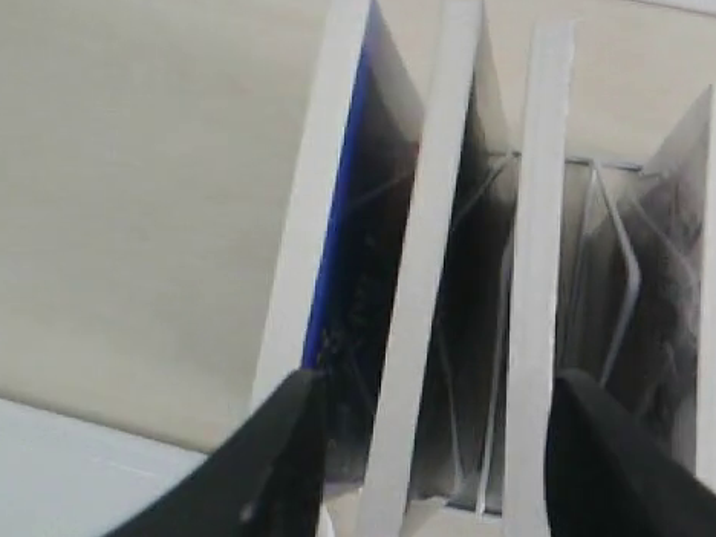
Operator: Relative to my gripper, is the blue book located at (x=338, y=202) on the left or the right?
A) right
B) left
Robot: B
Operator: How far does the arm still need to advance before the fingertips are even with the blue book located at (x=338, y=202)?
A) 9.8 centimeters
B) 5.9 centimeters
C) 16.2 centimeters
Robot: A
